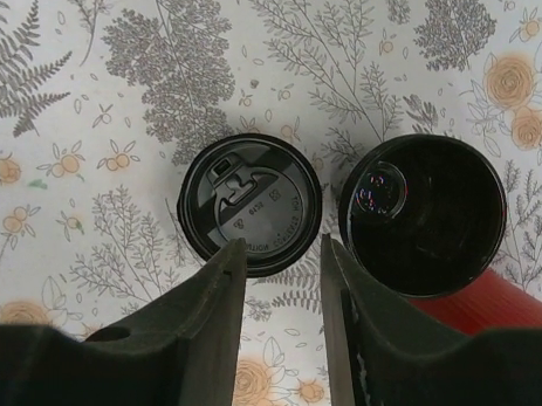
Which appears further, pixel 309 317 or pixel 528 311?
pixel 309 317

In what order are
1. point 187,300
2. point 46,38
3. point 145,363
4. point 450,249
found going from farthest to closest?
point 46,38 → point 450,249 → point 187,300 → point 145,363

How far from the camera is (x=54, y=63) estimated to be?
318 millimetres

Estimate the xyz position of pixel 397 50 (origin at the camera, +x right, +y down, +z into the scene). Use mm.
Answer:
(94, -113, 333)

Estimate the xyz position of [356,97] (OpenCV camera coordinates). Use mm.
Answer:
(64, -78, 337)

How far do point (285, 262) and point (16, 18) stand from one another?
0.245 metres

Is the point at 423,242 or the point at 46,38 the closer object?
the point at 423,242

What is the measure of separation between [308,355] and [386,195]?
144 millimetres

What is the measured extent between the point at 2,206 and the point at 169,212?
0.117 metres

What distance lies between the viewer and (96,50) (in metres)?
0.319

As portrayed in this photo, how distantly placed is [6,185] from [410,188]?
0.285 meters

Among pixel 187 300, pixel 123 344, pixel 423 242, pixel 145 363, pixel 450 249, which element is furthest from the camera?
pixel 423 242

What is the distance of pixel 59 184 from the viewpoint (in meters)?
0.333

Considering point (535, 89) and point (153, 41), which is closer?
point (153, 41)

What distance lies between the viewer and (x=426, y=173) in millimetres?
293

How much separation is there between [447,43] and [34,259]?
344 millimetres

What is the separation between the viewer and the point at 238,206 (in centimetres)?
30.6

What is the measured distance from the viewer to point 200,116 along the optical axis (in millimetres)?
332

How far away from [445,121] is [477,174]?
4.24 inches

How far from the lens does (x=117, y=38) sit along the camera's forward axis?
31.8 cm

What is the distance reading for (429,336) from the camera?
2.87 inches

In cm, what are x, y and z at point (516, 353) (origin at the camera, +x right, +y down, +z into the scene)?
(1.8, 1.1, 3.2)

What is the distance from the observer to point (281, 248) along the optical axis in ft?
1.015
